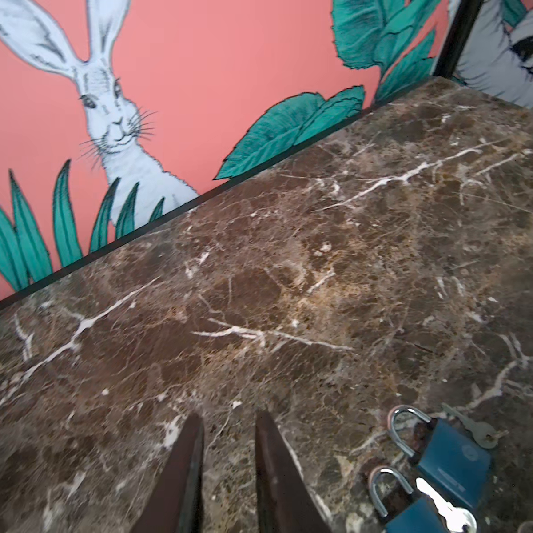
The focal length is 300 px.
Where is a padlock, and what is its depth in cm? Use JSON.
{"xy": [453, 463], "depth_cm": 23.2}
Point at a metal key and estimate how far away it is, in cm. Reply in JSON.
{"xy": [462, 513], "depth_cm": 22.2}
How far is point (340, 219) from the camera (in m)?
0.41
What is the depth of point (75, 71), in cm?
31.6
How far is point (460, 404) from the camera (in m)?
0.27
